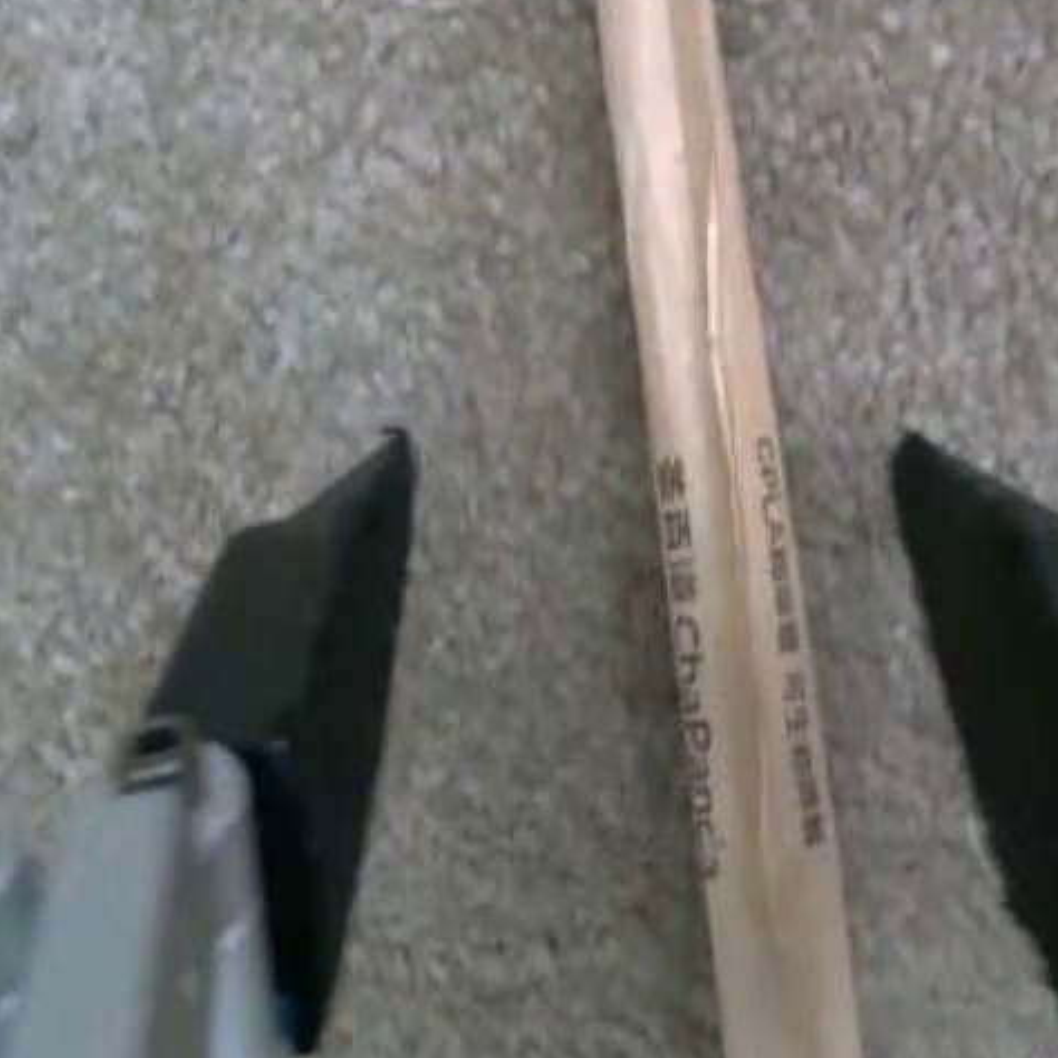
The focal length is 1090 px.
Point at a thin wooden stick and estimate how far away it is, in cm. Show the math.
Pixel: (710, 621)
Edge pixels: (655, 483), (781, 467)
Apparent size = √((781 − 655)² + (483 − 467)²) = 127 px
Physical size ≈ 1.8 cm
Distance from the camera = focal length × physical size ÷ apparent size = 1090 × 1.8 ÷ 127 = 15.4 cm
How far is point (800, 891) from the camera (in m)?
0.15
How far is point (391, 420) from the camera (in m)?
0.17
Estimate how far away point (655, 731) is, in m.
0.17
